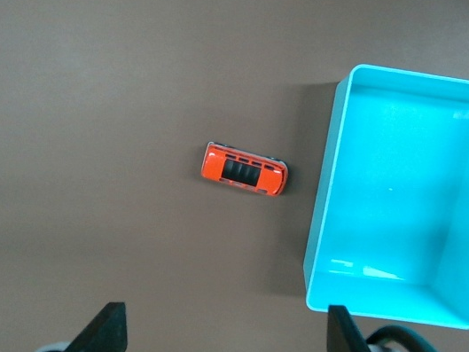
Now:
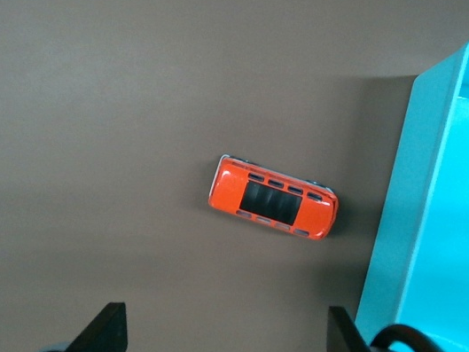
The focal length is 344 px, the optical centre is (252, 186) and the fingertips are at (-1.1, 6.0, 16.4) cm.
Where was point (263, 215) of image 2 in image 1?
[237, 180]
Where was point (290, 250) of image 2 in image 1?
[256, 203]
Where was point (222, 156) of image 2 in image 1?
[209, 143]
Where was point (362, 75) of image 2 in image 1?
[302, 83]
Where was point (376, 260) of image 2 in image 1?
[314, 206]
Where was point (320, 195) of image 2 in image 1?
[273, 166]
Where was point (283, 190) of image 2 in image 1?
[248, 164]
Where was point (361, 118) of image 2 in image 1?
[302, 112]
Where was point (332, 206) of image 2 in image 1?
[281, 173]
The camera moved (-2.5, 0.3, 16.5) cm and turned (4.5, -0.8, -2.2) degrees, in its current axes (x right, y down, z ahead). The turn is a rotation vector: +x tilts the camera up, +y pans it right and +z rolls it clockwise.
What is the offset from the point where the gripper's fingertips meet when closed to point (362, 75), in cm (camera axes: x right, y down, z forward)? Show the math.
In image 1: (302, 83)
Lens distortion: small
Corrected for the turn = (302, 83) rotated by (-4.5, 0.8, 2.2) degrees = (309, 114)
Shift in x = 309 − 362 = -53 px
Pixels from centre = 309 − 252 = 57 px
Depth = (focal length × move right − pixels from centre × move ahead) / shift = (344 × (-2.5) − 57 × 16.5) / (-53) = (-860 − 940.5) / (-53) = -1800.5 / (-53) = 34.0 cm
Right of the camera = (x − centre x) × depth / focal length = (362 − 252) × 34.0 / 344 = 10.9 cm
Down from the camera = (y − centre y) × depth / focal length = (75 − 186) × 34.0 / 344 = -11.0 cm
From the fingertips = (right, down, depth) − fingertips = (10.9, -11.0, 34.0) − (-1.1, 6.0, 16.4) = (12.0, -17.0, 17.6) cm
Between the fingers? no
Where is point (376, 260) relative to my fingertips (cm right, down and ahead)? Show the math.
In image 1: (314, 206)
Lens distortion: small
Corrected for the turn = (314, 206) rotated by (-4.5, 0.8, 2.2) degrees = (318, 236)
Shift in x = 318 − 376 = -58 px
Pixels from centre = 318 − 252 = 66 px
Depth = (focal length × move right − pixels from centre × move ahead) / shift = (344 × (-2.5) − 66 × 16.5) / (-58) = (-860 − 1089) / (-58) = -1949 / (-58) = 33.6 cm
Right of the camera = (x − centre x) × depth / focal length = (376 − 252) × 33.6 / 344 = 12.1 cm
Down from the camera = (y − centre y) × depth / focal length = (260 − 186) × 33.6 / 344 = 7.2 cm
From the fingertips = (right, down, depth) − fingertips = (12.1, 7.2, 33.6) − (-1.1, 6.0, 16.4) = (13.2, 1.2, 17.2) cm
Between the fingers? no
